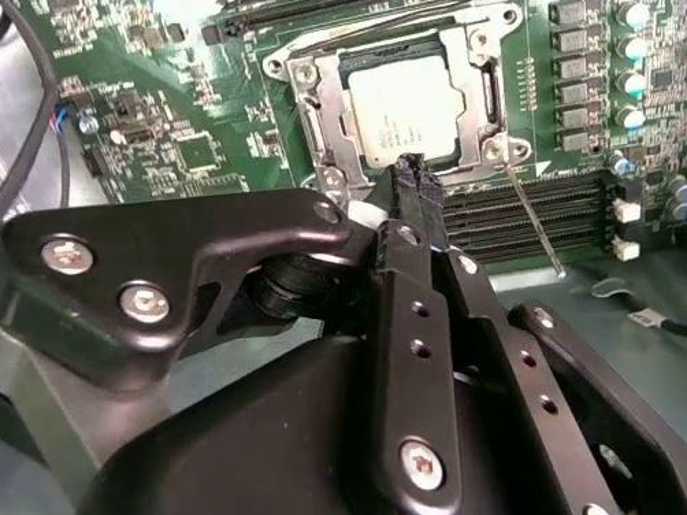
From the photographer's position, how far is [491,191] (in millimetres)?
240

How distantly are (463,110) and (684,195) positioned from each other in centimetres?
10.5

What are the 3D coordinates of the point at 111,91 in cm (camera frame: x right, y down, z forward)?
(-9.8, -7.1, 22.8)

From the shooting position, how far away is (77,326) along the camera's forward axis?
0.219 feet

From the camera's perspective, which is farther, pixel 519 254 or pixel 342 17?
pixel 519 254

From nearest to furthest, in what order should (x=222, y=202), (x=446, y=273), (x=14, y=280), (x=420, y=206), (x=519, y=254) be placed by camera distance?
(x=14, y=280), (x=222, y=202), (x=446, y=273), (x=420, y=206), (x=519, y=254)

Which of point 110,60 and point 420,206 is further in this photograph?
point 110,60

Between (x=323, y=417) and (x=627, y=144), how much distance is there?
0.207 metres

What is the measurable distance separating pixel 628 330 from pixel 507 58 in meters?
0.123

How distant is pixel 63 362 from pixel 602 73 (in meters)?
0.215

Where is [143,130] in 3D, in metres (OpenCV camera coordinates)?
(-0.082, -0.052, 0.222)

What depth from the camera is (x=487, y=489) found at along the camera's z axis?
2.94 inches

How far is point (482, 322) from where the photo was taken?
10.1cm

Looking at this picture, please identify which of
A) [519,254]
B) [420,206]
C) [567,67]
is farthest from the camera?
[519,254]

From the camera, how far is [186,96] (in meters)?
0.227

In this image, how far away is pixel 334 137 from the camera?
0.737 feet

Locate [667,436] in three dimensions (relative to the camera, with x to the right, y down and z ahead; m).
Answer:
(0.057, 0.032, 0.094)

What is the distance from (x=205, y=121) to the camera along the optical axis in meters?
0.233

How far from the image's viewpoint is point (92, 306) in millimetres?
68

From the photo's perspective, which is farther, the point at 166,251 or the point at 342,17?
the point at 342,17

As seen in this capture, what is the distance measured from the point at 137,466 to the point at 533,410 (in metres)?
0.055

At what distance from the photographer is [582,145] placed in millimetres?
219

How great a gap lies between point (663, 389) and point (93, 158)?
25.0cm
